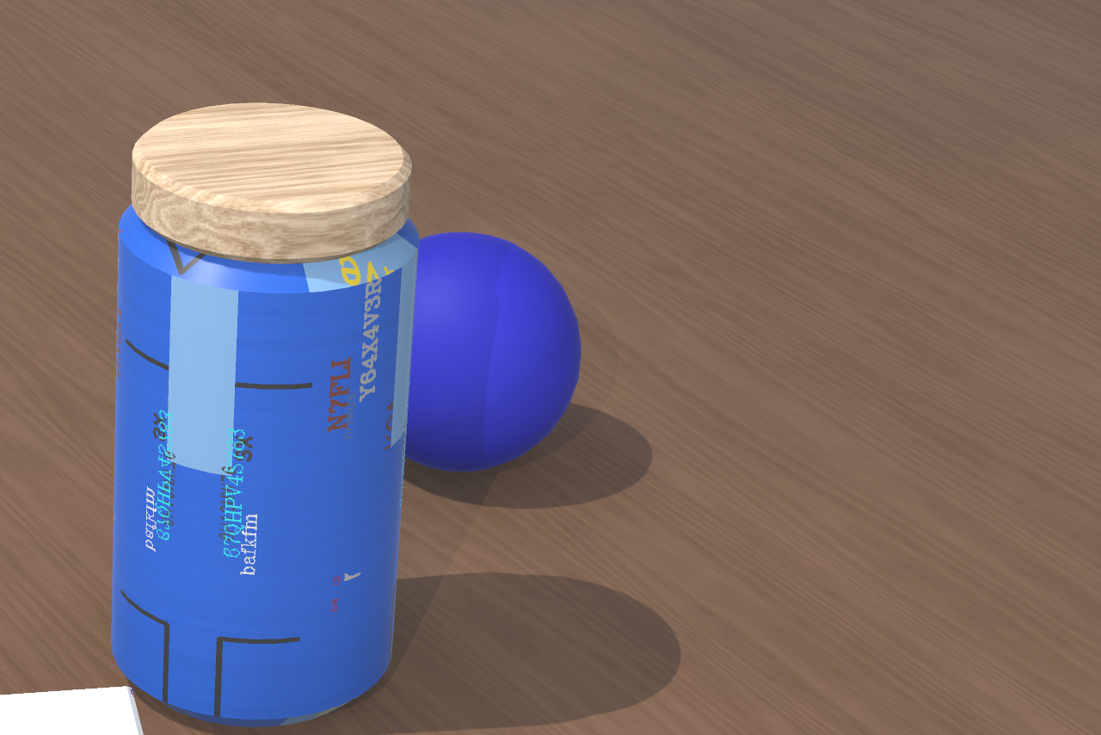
Measured from the camera, the closer of point column 898, row 212 and the ball at pixel column 486, row 353 is the ball at pixel column 486, row 353.
Measured from the camera, the closer of the jar at pixel column 261, row 410 and point column 605, row 108 is the jar at pixel column 261, row 410.
Measured from the camera, the closer of point column 326, row 423 and point column 417, row 367 is point column 326, row 423.
The photo places point column 409, row 520 at a depth of 31.6 inches.
